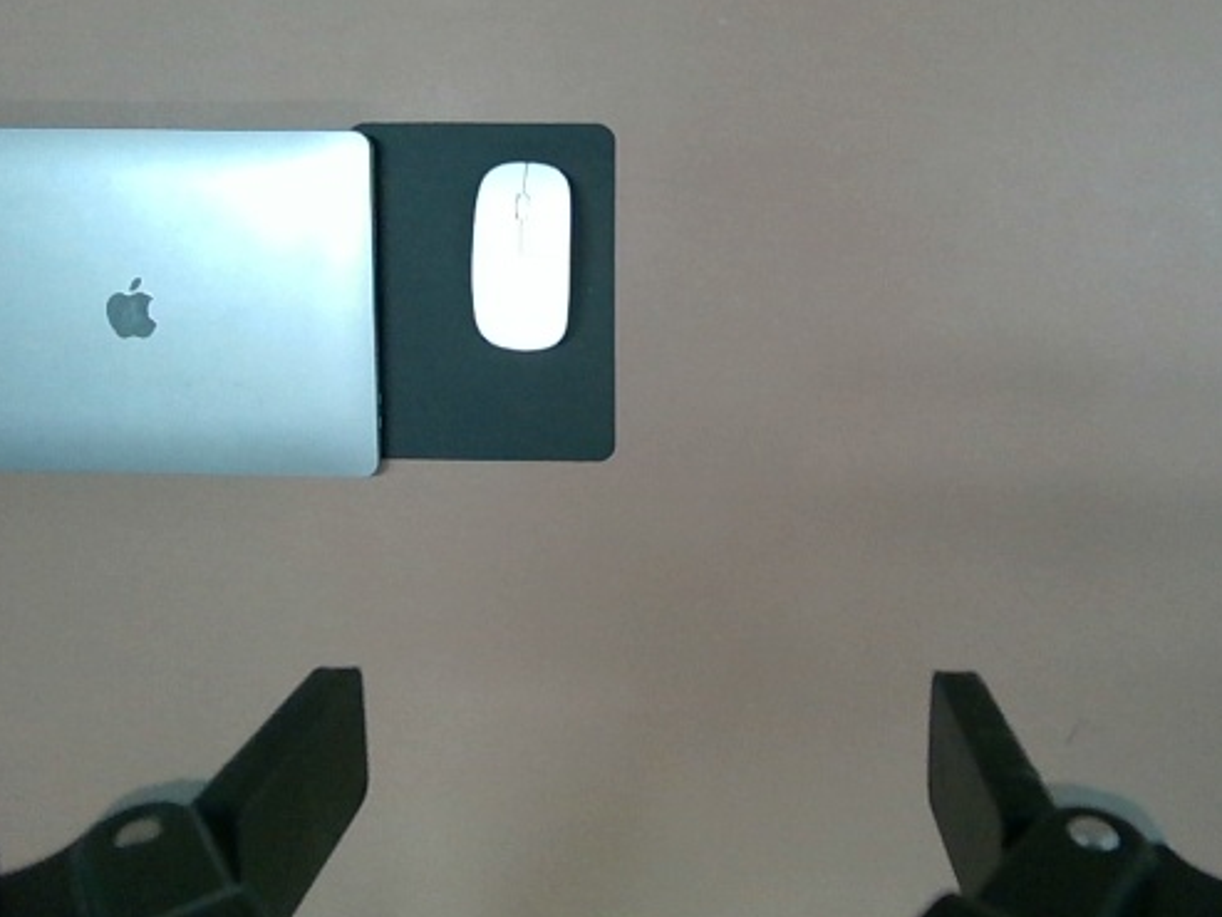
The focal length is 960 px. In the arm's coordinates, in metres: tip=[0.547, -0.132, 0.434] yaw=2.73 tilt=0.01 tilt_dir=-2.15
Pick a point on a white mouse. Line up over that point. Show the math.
White mouse: pixel (521, 256)
Spot straight below the gripper: (690, 403)
Gap right in the picture: about -0.099 m
Gap up in the picture: about 0.093 m
Picture right, in the arm's axes = (cos(yaw), sin(yaw)) = (cos(2.73), sin(2.73)) = (-0.916, 0.400)
Picture up, in the arm's axes = (-sin(yaw), cos(yaw)) = (-0.400, -0.916)
Move = gap right * picture right + gap up * picture up = -0.099 * (-0.916, 0.400) + 0.093 * (-0.400, -0.916) = (0.053, -0.125) m
Goal = tip + move = (0.547, -0.132) + (0.053, -0.125) = (0.600, -0.257) m
Distance to move = sqrt(0.053^2 + (-0.125)^2) = 0.136 m
Lined up already (within 0.02 m)? 0.136 >= 0.02, so no
